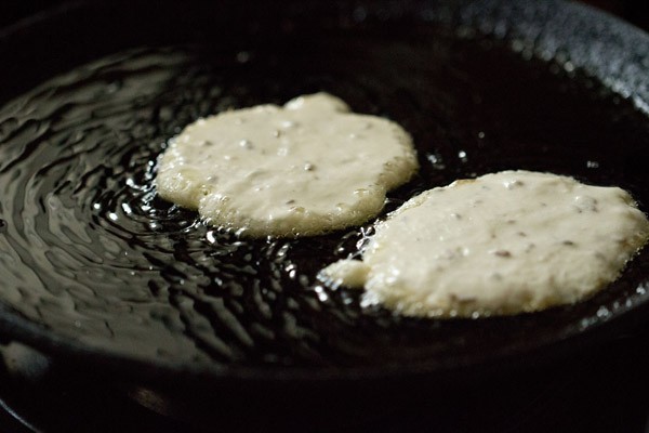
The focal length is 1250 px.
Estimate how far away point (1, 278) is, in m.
0.389
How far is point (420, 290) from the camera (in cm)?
37.7
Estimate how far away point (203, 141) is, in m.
0.456
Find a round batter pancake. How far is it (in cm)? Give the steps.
Location: (286, 167)
Endpoints: (158, 175), (415, 158)
Span in the image = √((415 - 158)² + (175 - 158)²) = 258 px
Actual span ≈ 9.0 cm
Depth = focal length · actual span / span in the image = 1250 · 9.0 / 258 = 43.6 cm
